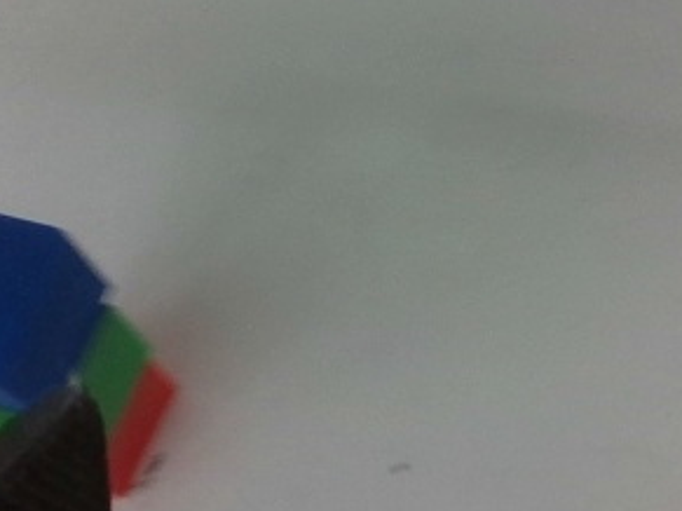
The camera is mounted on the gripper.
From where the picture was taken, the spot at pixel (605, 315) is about 47.3 cm away.
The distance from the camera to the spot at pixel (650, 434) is 44.8 cm.
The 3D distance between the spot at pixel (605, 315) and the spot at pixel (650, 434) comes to 5.6 cm.
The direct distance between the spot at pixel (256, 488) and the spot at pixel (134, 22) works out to 25.1 cm.
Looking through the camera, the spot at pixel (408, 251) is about 49.5 cm away.
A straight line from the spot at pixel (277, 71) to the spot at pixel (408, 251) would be 12.0 cm long.
